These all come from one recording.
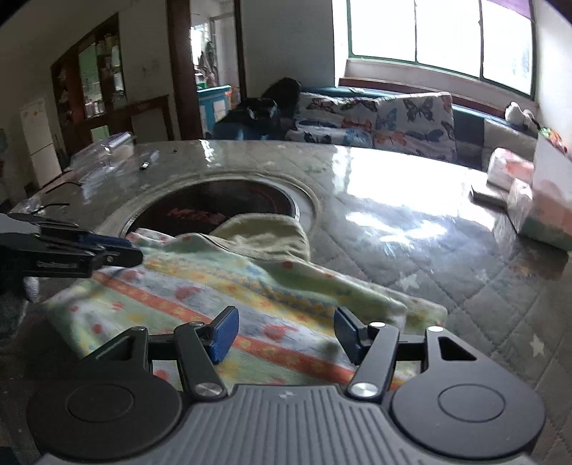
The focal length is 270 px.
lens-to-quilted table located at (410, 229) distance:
11.1 inches
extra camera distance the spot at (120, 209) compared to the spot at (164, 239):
3.3 inches
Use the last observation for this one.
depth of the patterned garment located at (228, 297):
7.4 inches
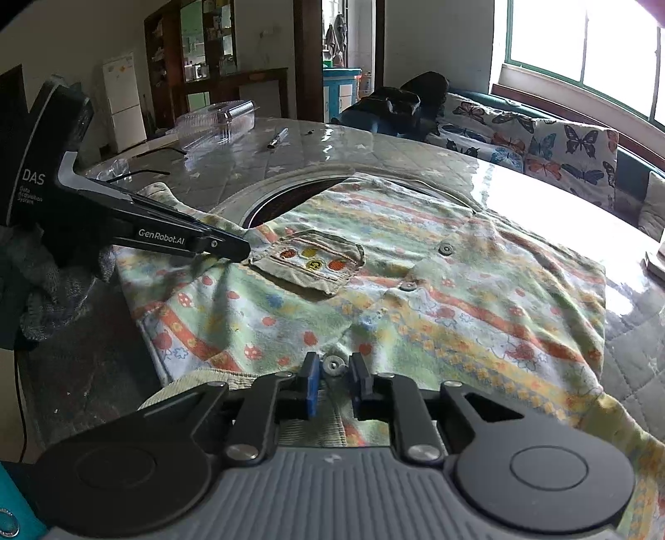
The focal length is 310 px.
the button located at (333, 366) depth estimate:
6.1 inches
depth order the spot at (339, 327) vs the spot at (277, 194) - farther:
The spot at (277, 194)
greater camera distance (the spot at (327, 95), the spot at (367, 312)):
The spot at (327, 95)
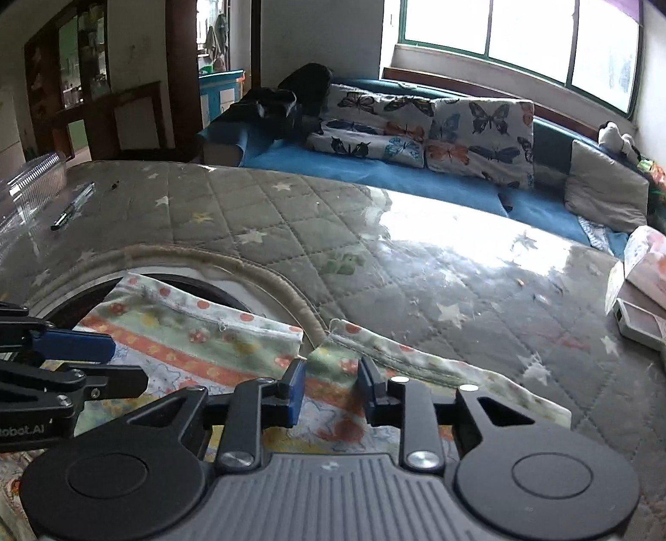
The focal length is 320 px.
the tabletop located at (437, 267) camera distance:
10.1 inches
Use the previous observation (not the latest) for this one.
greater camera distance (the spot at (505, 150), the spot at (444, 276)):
The spot at (505, 150)
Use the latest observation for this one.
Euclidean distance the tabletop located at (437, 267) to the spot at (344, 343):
4.6 inches
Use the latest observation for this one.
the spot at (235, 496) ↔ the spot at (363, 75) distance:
79.2 inches
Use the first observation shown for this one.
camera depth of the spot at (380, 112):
61.3 inches
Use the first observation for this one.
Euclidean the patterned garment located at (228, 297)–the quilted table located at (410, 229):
8.5 inches
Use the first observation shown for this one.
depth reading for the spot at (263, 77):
74.8 inches
